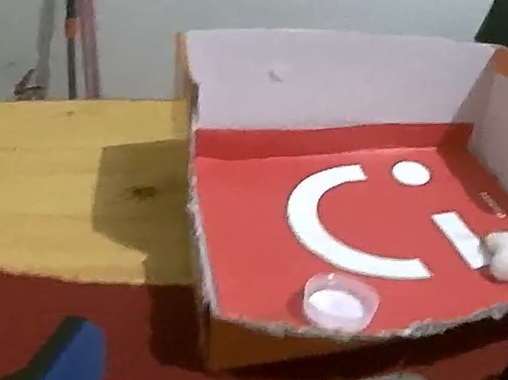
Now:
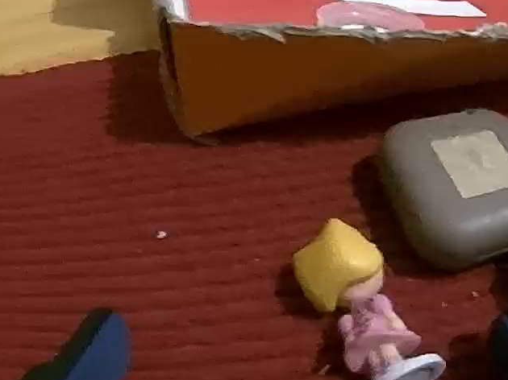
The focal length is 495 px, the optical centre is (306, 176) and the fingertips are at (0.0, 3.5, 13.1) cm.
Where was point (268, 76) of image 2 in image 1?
[269, 349]
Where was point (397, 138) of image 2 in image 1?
out of view
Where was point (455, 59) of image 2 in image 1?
[394, 343]
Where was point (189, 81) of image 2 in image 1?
[216, 347]
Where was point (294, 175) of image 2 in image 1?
out of view
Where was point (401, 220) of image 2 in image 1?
out of view
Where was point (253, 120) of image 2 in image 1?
[257, 364]
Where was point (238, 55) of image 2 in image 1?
[252, 339]
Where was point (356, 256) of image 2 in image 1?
out of view
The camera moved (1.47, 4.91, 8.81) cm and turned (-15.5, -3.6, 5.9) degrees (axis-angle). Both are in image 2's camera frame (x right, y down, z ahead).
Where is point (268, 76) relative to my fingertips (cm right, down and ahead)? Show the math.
Match in image 1: (269, 349)
Lens distortion: too large to triangulate
Depth by eye: about 14.7 cm
Right of the camera = (x - centre x) * depth / focal length = (268 - 306) * 14.7 / 495 = -1.1 cm
Down from the camera = (y - centre y) * depth / focal length = (76 - 176) * 14.7 / 495 = -3.0 cm
From the fingertips = (right, down, depth) - fingertips = (-1.1, -3.0, 14.7) - (0.0, 3.5, 13.1) = (-1.1, -6.5, 1.6) cm
Between the fingers? no
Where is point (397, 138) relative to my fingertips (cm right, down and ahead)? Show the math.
Match in image 1: out of view, so can't triangulate
Depth by eye: about 14.4 cm
Right of the camera = (x - centre x) * depth / focal length = (397 - 306) * 14.4 / 495 = 2.6 cm
Down from the camera = (y - centre y) * depth / focal length = (138 - 176) * 14.4 / 495 = -1.1 cm
From the fingertips = (right, down, depth) - fingertips = (2.6, -1.1, 14.4) - (0.0, 3.5, 13.1) = (2.6, -4.6, 1.3) cm
Between the fingers? no
